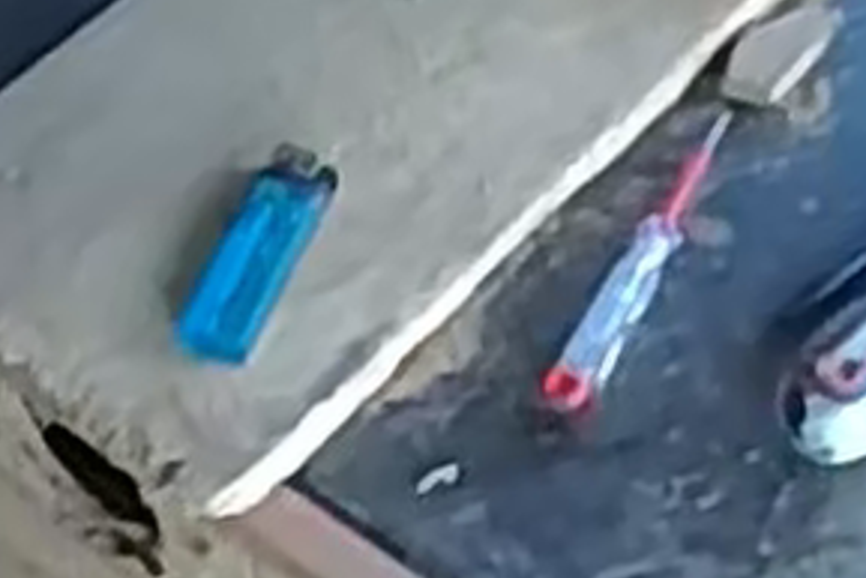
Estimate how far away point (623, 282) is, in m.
0.67
